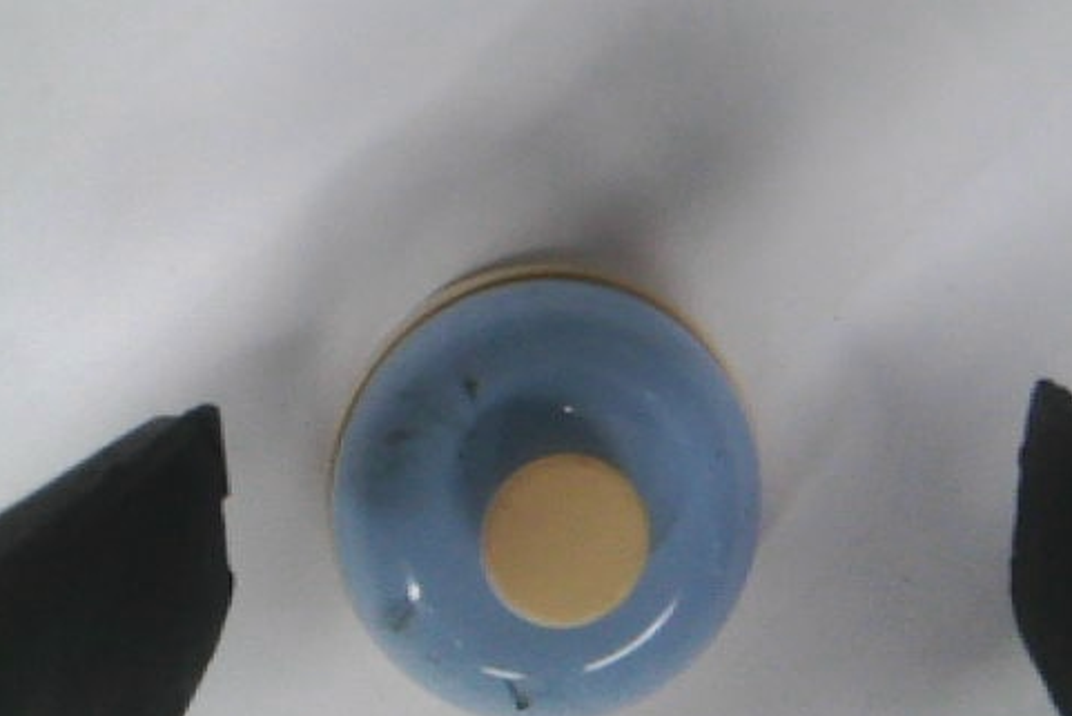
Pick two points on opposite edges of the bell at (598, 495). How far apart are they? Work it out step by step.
Actual size ≈ 5.4 cm
Edge pixels: (335, 495), (756, 495)
Size in pixels = 756 - 335 = 421 px
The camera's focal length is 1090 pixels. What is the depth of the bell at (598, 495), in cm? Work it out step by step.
Distance from the camera = focal length * actual size / size in pixels = 1090 * 5.4 / 421 = 14.0 cm
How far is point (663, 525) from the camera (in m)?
0.133
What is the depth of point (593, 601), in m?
0.126
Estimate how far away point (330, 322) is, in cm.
16.5
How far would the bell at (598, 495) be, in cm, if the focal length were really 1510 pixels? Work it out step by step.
Distance from the camera = focal length * actual size / size in pixels = 1510 * 5.4 / 421 = 19.4 cm
